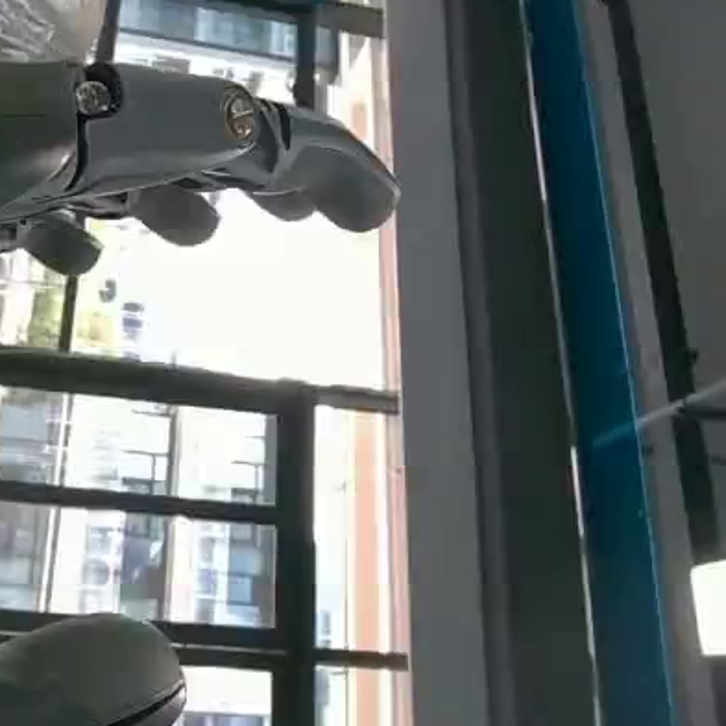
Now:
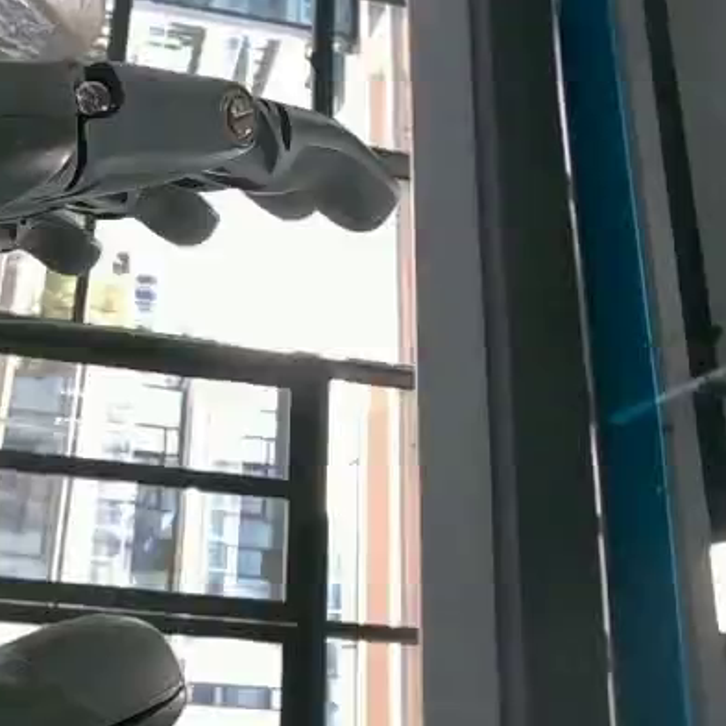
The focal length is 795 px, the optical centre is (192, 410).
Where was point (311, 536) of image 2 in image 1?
[299, 562]
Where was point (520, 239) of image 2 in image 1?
[500, 265]
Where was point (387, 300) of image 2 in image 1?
[369, 328]
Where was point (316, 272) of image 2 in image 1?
[301, 299]
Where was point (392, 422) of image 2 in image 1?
[378, 447]
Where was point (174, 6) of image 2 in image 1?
[159, 39]
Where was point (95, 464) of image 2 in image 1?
[82, 493]
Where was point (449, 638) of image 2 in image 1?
[438, 662]
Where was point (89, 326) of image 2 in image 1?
[76, 354]
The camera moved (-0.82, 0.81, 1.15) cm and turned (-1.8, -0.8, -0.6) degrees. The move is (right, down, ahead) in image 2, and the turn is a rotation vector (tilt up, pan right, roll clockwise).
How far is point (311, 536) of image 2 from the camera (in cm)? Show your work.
Same point in image 1: (299, 562)
Lens distortion: small
Corrected for the turn = (299, 562) rotated by (1.8, 0.8, 0.6) degrees = (308, 538)
Disparity in x = 308 - 311 = -3 px, too small to triangulate
Depth ≈ 280.1 cm
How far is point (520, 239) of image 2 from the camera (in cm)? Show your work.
Same point in image 1: (500, 265)
Lens distortion: small
Corrected for the turn = (500, 265) rotated by (1.8, 0.8, 0.6) degrees = (516, 241)
Disparity in x = 516 - 520 = -4 px, too small to triangulate
Depth ≈ 284.4 cm
